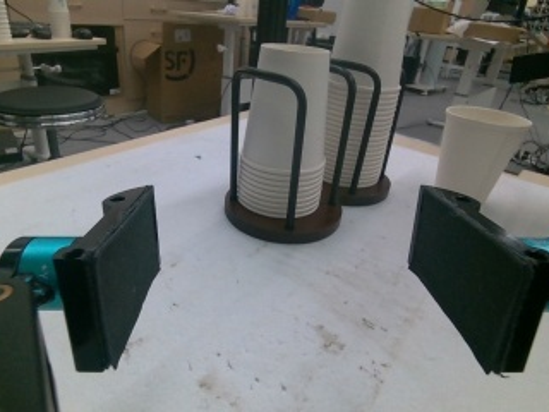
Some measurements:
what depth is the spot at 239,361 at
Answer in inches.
approx. 7.9 in
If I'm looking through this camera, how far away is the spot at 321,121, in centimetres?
approx. 29.3 cm
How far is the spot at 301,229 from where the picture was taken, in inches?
approx. 12.1 in
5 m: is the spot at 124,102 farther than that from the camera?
nope
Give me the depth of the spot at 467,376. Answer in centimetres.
approx. 21.0 cm
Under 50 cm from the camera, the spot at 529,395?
yep
